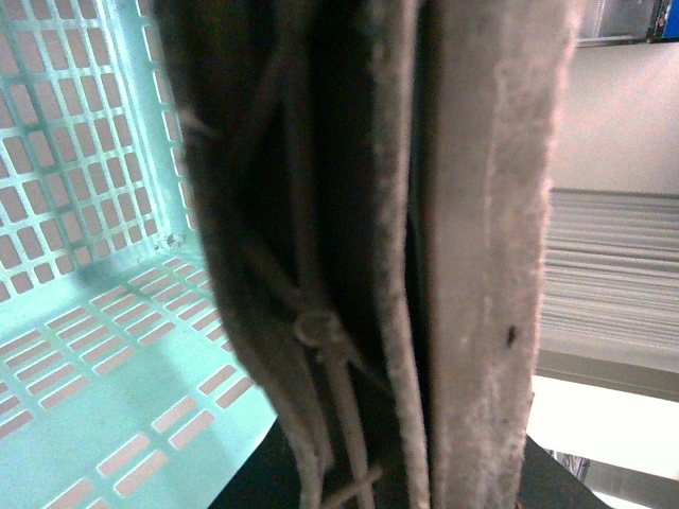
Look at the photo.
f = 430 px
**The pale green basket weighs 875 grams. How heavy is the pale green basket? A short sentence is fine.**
The pale green basket weighs 875 grams.

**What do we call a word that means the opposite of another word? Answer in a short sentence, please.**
A word that means the opposite of another is called an antonym.

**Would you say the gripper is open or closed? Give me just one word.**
Closed

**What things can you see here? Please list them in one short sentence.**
I can see a pale green plastic basket with slotted sides, a large dark grey-brown object close to the camera, and some pale grey and white surfaces.

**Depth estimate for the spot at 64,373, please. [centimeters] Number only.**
24.9

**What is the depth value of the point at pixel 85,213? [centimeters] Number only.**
29.9

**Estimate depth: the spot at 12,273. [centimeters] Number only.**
27.1

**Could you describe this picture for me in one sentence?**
A blurry, dark grey-brown ribbed object fills the middle of the view, with a pale green slotted plastic basket on the left and pale grey and white surfaces on the right.

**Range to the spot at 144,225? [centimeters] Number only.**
33.8

